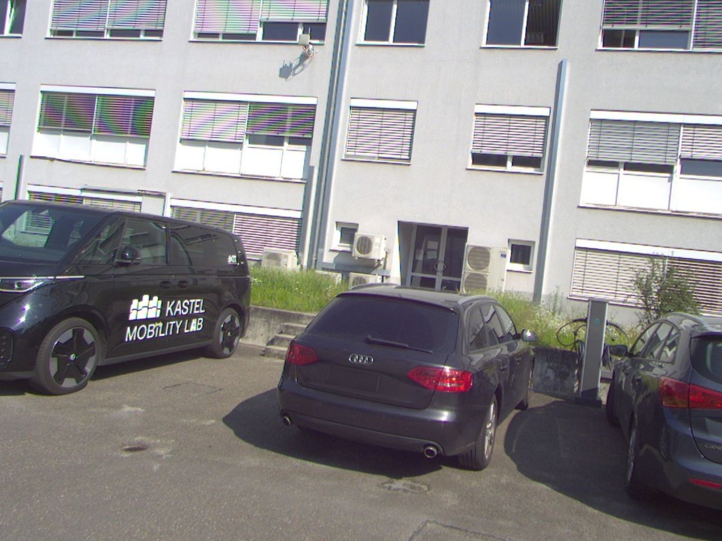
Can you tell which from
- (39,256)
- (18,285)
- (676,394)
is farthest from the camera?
(39,256)

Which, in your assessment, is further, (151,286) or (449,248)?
(449,248)

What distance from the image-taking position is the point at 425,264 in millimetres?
19017

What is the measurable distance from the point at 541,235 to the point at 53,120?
16.2 meters

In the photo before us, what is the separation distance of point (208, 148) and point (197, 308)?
1047 cm

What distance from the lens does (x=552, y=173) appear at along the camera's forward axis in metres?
13.8

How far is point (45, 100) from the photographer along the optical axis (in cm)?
1938

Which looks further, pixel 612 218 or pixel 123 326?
pixel 612 218

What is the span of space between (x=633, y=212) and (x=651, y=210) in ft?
1.43

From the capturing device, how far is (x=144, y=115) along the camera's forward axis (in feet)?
72.7

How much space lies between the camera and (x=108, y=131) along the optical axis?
60.4 ft

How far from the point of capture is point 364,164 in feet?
50.9

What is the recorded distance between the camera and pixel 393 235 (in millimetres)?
15162

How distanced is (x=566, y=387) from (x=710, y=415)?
4.96 m

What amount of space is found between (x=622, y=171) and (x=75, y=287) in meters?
12.1

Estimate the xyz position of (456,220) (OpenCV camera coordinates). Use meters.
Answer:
(2.46, -1.24, 14.60)

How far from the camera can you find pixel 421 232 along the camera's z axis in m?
18.0

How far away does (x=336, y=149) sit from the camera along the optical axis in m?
15.7

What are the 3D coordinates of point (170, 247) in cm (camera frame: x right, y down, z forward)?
(-233, -27, 738)

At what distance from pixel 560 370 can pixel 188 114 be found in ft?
44.1

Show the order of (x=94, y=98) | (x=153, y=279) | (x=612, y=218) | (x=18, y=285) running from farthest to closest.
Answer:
(x=94, y=98)
(x=612, y=218)
(x=153, y=279)
(x=18, y=285)

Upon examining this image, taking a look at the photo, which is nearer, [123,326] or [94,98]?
[123,326]

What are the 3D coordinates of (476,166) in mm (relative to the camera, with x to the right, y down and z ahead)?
(3647, -3158, 17803)
